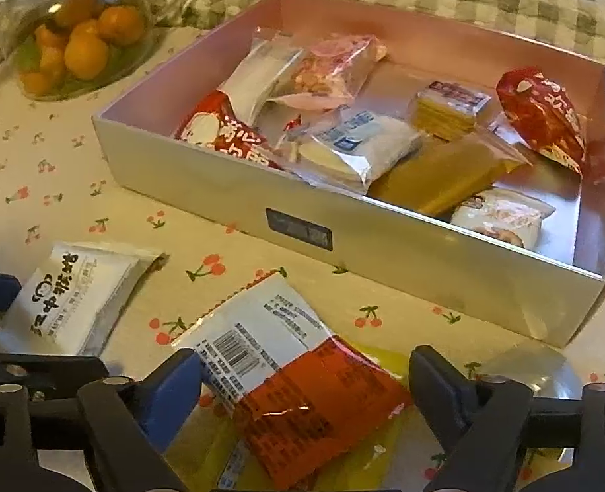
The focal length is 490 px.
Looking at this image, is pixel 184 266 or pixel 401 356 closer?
pixel 401 356

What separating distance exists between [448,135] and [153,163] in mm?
161

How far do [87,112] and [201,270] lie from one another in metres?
0.19

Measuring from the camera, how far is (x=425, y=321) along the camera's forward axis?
19.4 cm

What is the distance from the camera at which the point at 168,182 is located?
0.23 meters

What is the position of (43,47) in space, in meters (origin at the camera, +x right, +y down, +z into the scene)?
(-0.209, -0.158, 0.334)

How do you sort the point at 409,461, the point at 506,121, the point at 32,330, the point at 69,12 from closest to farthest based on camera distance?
the point at 409,461 < the point at 32,330 < the point at 506,121 < the point at 69,12

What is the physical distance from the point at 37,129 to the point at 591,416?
367mm

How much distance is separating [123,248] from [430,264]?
0.14 metres

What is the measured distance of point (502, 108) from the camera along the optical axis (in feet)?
0.84

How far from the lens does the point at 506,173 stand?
0.25 metres

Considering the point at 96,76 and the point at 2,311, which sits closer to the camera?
the point at 2,311

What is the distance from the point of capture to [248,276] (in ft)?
0.70

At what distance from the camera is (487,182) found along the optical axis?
0.22 meters

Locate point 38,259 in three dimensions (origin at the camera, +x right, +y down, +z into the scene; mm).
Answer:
(-138, 7, 232)

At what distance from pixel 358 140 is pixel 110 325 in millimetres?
136

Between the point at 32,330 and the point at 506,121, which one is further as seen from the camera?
the point at 506,121

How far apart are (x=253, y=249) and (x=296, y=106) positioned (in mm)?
106

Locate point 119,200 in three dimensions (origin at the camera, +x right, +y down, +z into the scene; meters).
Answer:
(-0.101, -0.025, 0.257)

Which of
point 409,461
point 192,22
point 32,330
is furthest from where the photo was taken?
point 192,22

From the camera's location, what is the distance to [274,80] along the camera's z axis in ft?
0.94

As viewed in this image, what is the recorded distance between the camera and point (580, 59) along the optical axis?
0.26m

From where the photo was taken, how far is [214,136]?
0.774 ft
